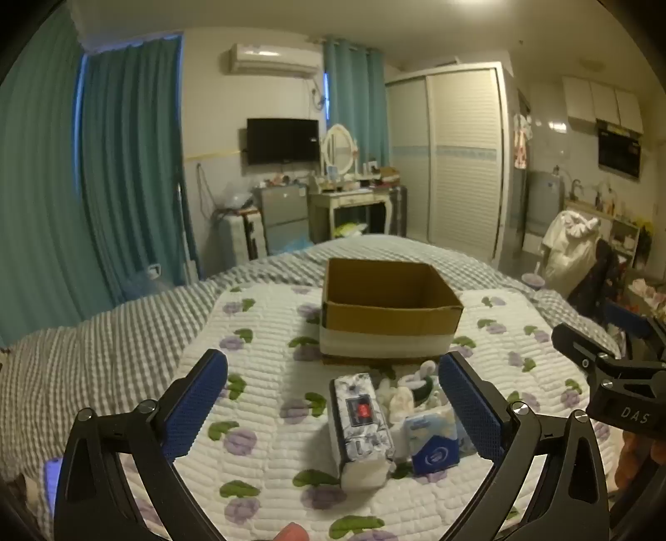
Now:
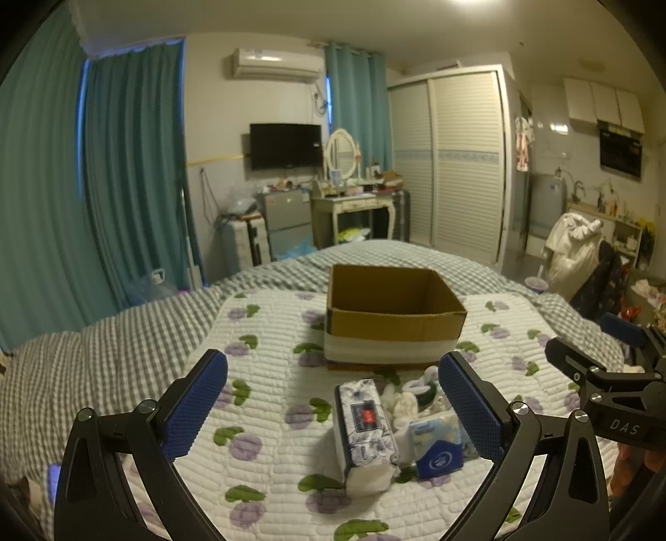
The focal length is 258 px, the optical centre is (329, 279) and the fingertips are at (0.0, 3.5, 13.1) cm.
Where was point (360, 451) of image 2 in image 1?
[355, 446]
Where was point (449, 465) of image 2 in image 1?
[445, 461]
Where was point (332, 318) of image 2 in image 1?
[328, 311]
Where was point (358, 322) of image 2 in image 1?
[354, 316]
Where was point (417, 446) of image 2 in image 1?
[413, 441]
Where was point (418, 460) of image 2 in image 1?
[414, 455]
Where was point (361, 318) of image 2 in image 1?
[357, 312]
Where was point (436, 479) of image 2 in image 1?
[432, 474]
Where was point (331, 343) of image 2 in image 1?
[327, 336]
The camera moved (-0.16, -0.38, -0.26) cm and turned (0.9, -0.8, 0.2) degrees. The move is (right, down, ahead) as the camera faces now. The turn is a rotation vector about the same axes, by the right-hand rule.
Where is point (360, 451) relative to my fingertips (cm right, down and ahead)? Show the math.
In image 1: (355, 446)
Lens distortion: too large to triangulate
Depth by eye ≈ 19.3 cm
Right of the camera ≈ 2.8 cm
Down from the camera ≈ 15.4 cm
Offset = (right, down, depth) − fingertips = (2.8, 15.4, 19.3) − (0.0, 3.5, 13.1) = (2.8, 11.9, 6.2) cm
Between the fingers? no
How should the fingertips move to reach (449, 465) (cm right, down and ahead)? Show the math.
In image 1: (445, 461)
Lens distortion: too large to triangulate
Depth by eye ≈ 20.4 cm
Right of the camera ≈ 13.1 cm
Down from the camera ≈ 20.3 cm
Offset = (right, down, depth) − fingertips = (13.1, 20.3, 20.4) − (0.0, 3.5, 13.1) = (13.1, 16.8, 7.3) cm
Between the fingers? no
